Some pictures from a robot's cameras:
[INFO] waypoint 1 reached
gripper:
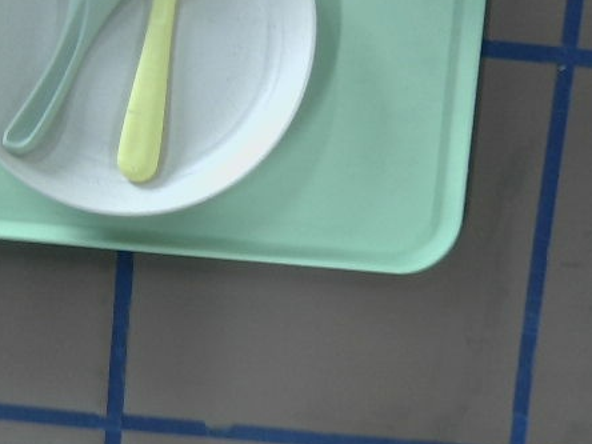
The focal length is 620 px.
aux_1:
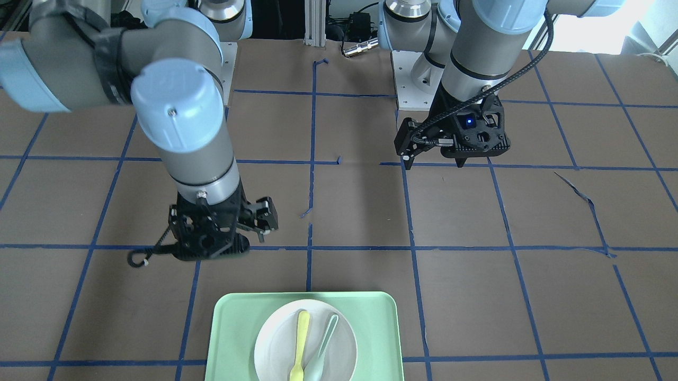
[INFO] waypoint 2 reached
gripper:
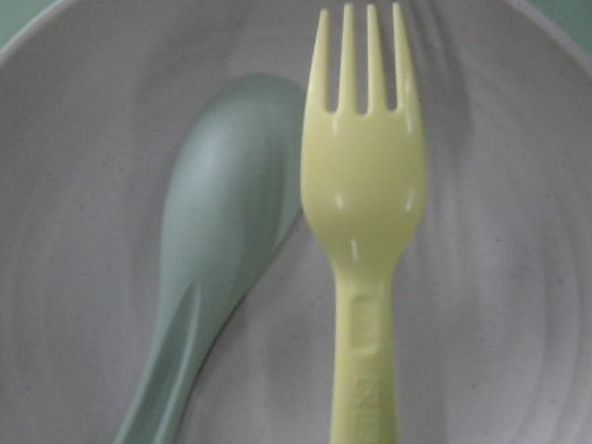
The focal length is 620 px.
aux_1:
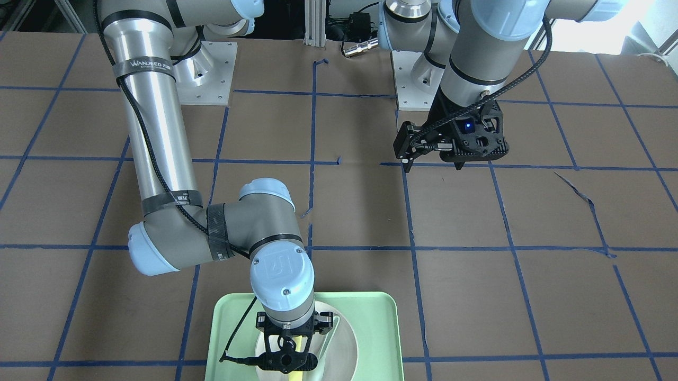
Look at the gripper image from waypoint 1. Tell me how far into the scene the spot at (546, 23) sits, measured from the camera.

Around 0.356 m.

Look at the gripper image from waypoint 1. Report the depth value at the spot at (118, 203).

0.349 m, roughly.

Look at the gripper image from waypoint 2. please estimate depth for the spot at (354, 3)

About 0.166 m from the camera.

